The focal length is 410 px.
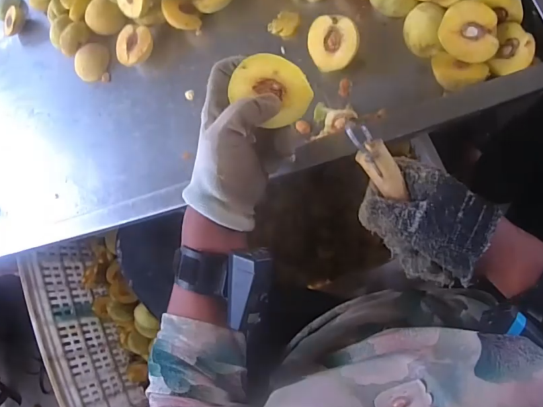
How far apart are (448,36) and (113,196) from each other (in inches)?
18.13

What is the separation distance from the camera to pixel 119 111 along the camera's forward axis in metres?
0.551

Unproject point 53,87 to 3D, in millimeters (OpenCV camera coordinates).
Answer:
(-365, -185, 602)

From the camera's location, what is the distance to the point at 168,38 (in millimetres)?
551

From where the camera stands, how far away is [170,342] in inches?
13.32

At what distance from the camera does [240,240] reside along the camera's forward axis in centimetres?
36.3

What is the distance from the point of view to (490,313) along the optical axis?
288 millimetres

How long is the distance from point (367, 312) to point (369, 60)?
28.3 cm

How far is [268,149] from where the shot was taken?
361mm

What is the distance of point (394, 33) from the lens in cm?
45.5

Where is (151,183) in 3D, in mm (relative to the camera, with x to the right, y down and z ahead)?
(-157, -25, 525)

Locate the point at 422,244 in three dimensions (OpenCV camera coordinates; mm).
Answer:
(111, 32, 291)

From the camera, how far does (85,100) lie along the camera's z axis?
1.885ft

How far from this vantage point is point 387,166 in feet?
1.011

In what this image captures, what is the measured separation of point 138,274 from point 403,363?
13.57 inches
